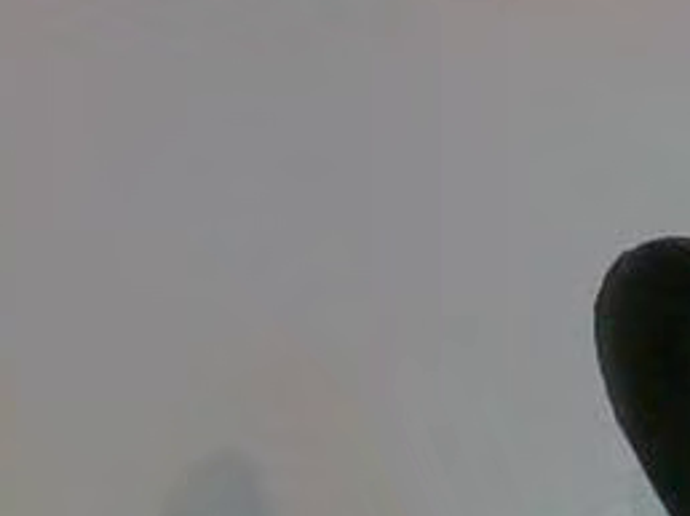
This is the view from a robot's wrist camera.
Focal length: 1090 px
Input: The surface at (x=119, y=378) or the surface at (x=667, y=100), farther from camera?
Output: the surface at (x=667, y=100)
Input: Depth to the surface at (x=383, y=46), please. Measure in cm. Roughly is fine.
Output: ~28 centimeters
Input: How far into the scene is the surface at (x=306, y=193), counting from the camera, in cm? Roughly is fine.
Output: ~23 centimeters
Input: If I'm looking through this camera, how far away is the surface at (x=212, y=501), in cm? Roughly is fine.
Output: ~16 centimeters
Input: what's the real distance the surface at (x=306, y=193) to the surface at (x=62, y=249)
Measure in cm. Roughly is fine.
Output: ~5 centimeters
